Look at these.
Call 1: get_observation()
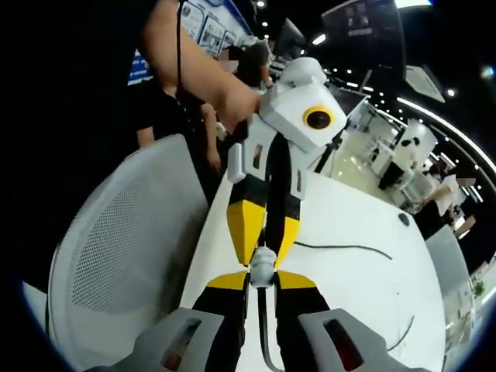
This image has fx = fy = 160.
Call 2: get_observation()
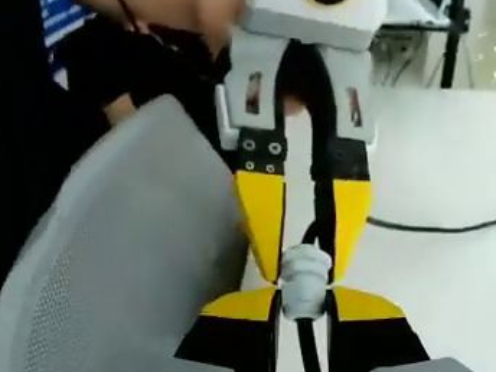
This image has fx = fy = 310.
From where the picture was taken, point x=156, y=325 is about 27.0cm away.
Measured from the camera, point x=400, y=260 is 30.1cm away.
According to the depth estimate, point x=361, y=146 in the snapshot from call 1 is 404.8cm from the camera.
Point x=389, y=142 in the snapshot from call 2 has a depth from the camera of 43.6cm.
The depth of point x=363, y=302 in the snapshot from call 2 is 9.3cm.
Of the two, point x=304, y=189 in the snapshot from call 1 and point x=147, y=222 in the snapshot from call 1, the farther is point x=147, y=222 in the snapshot from call 1.
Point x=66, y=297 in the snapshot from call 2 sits 21.4cm from the camera.
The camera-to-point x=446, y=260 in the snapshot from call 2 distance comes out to 28.5cm.
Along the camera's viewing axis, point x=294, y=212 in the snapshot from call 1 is 14.8cm out.
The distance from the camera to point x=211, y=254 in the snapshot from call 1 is 28.8cm.
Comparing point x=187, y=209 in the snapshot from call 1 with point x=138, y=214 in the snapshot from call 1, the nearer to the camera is point x=138, y=214 in the snapshot from call 1.
